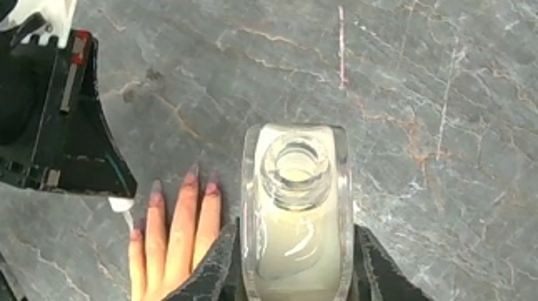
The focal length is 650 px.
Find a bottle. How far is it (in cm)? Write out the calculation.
Location: (297, 225)
Opposite edges: (242, 222), (352, 222)
Size in pixels = 352 - 242 = 110 px
True size ≈ 2.1 cm
Distance from the camera = focal length * true size / size in pixels = 650 * 2.1 / 110 = 12.4 cm
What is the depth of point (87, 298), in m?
0.494
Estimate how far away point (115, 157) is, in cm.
44.5
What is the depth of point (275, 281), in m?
0.125
